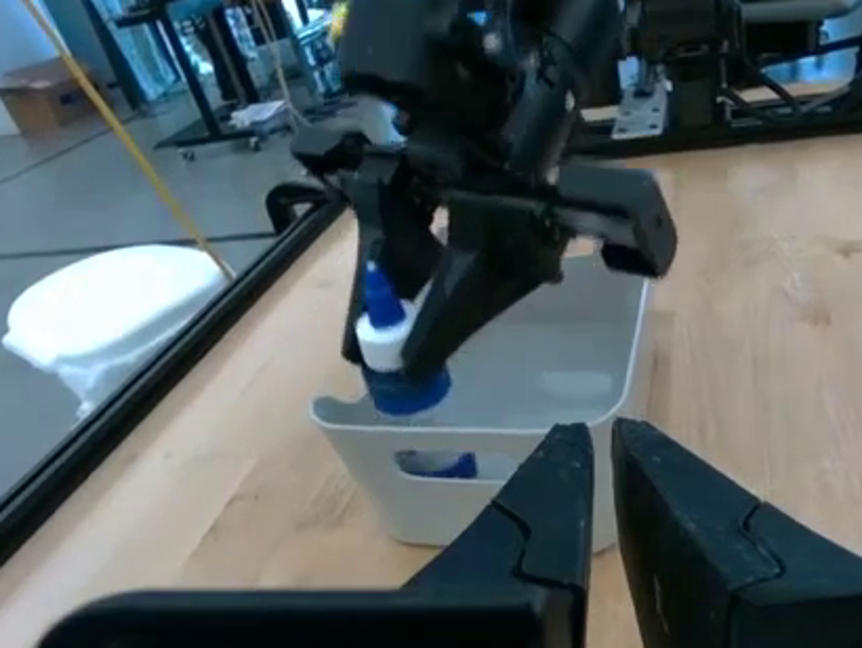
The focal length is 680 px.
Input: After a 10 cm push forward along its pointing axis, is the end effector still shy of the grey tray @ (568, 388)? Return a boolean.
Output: True
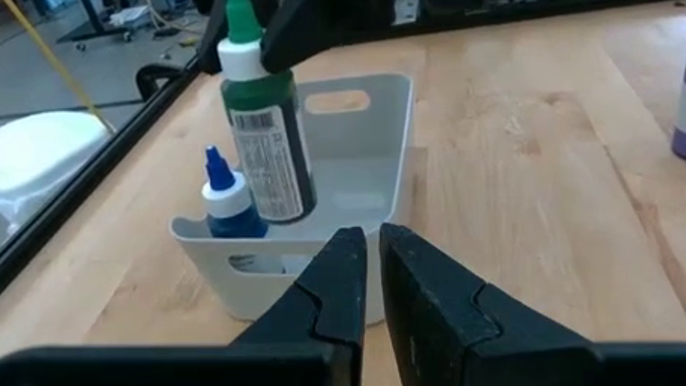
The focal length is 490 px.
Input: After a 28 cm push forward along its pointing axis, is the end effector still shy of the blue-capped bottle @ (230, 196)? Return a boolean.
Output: False
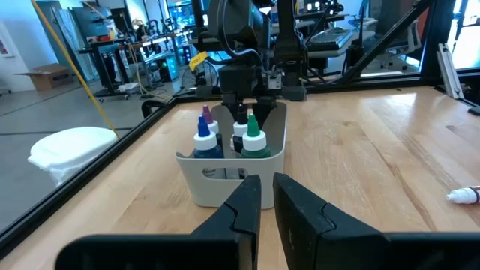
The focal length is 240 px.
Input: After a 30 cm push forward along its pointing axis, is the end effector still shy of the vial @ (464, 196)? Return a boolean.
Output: False
